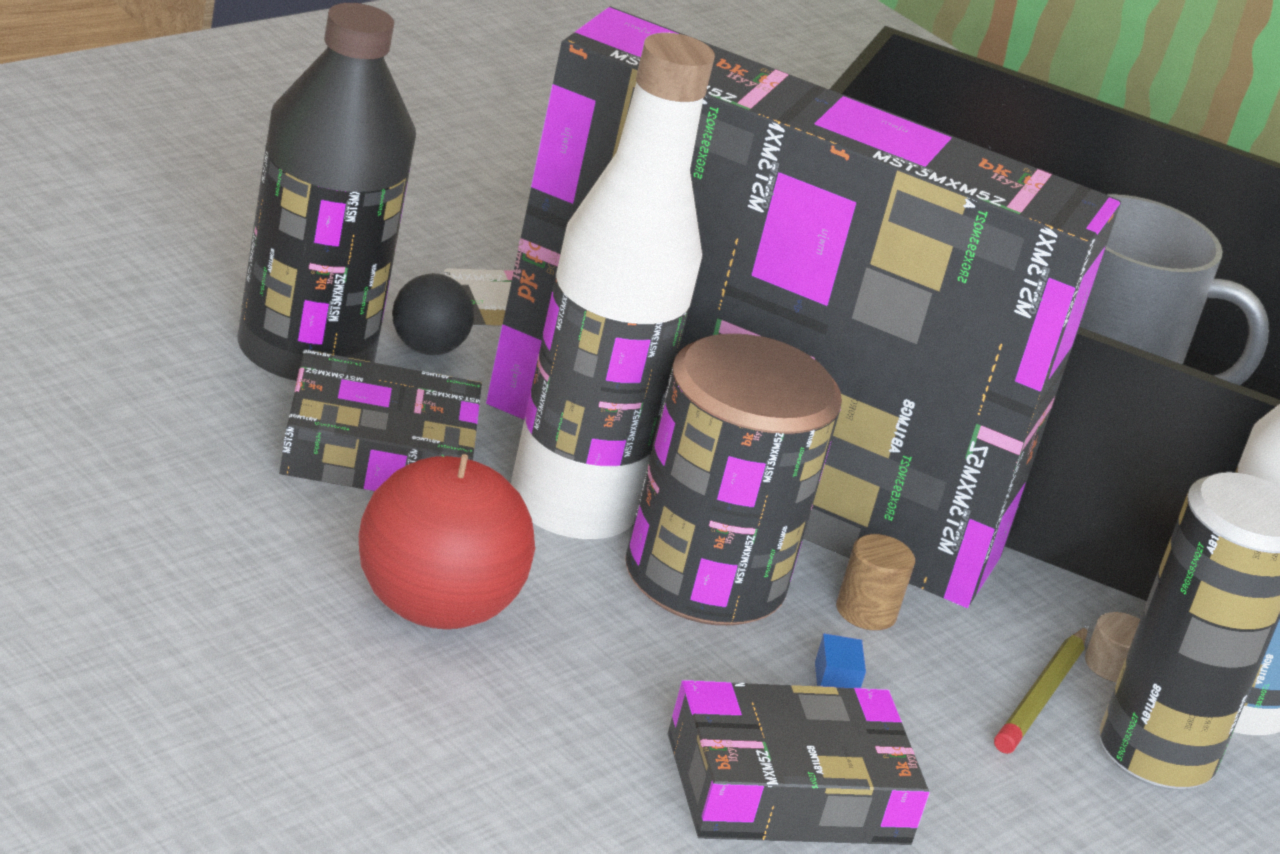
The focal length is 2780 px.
### What's the depth of the block at (840, 662) in this frame?
(A) 7.2 feet
(B) 13.4 feet
(C) 3.9 feet
(C)

### Where along the depth axis is point (1158, 328), counting from the camera?
(A) 27.7 feet
(B) 15.2 feet
(C) 8.3 feet
(D) 4.6 feet
(D)

### What distance separates point (479, 747) from the camera?
(A) 1.7 feet
(B) 3.7 feet
(B)

### Depth-wise, the ball at (433, 314) or point (4, 617): which comes first?
(A) the ball at (433, 314)
(B) point (4, 617)
(B)

### Of point (952, 77) and point (344, 285), which lies nearer to the camera?
(A) point (952, 77)
(B) point (344, 285)
(B)

### how far away is the cylinder at (1111, 644) from the camera in this shot
(A) 1.9 feet
(B) 4.1 feet
(B)

### Depth estimate for the box at (374, 420), please.
(A) 2.2 feet
(B) 7.5 feet
(C) 4.1 feet
(C)

### What depth does the camera see point (718, 51) at?
(A) 1.2 feet
(B) 4.1 feet
(C) 2.2 feet
(B)

